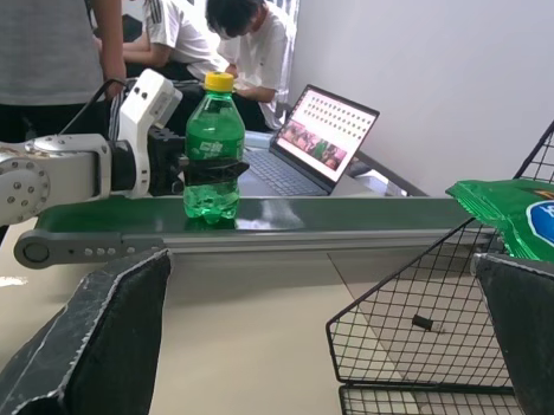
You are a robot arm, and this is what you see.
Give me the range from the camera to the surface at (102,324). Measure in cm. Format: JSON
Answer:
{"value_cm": 6.7}
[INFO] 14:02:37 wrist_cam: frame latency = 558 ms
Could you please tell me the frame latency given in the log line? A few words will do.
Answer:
558 ms
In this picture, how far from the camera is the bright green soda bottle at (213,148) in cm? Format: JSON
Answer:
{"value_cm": 47.1}
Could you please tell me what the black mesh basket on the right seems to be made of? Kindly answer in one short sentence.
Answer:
It seems to be made of metal wire.
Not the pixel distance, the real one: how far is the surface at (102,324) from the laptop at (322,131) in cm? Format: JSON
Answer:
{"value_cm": 110.9}
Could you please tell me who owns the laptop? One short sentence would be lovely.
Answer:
I'm afraid I can't tell from the photo who owns the laptop.
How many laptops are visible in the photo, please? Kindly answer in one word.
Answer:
One
